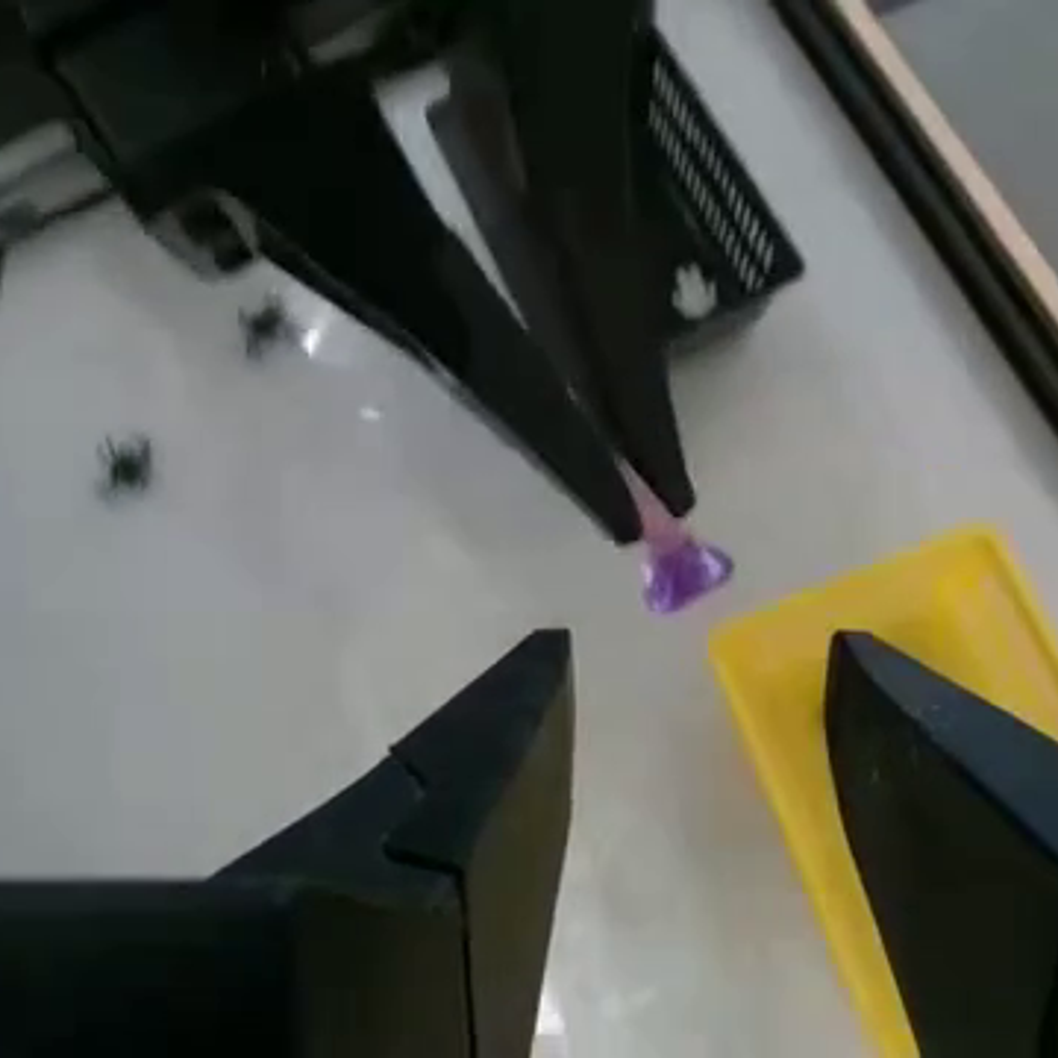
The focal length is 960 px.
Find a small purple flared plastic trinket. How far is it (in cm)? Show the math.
Location: (686, 571)
Edge pixels: (645, 588), (721, 550)
Size in the image = √((721 − 645)² + (588 − 550)²) = 85 px
Physical size ≈ 1.3 cm
Depth = focal length × physical size / size in the image = 960 × 1.3 / 85 = 14.7 cm
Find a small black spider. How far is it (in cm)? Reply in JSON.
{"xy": [124, 454], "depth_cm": 43.9}
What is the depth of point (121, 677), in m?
0.407
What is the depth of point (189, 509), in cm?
43.0
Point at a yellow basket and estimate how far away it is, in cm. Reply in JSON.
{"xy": [941, 601], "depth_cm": 37.4}
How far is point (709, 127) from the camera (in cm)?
40.0
